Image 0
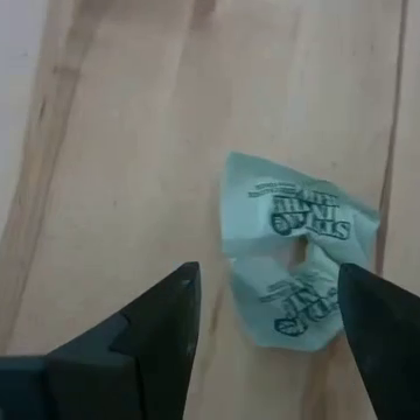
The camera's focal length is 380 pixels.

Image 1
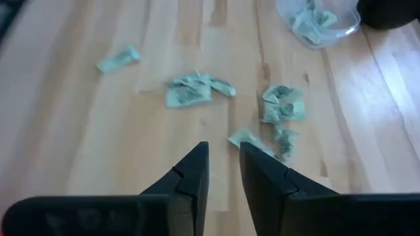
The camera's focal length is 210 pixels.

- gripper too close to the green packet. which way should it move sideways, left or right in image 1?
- Right.
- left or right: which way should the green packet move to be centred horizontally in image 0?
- Left.
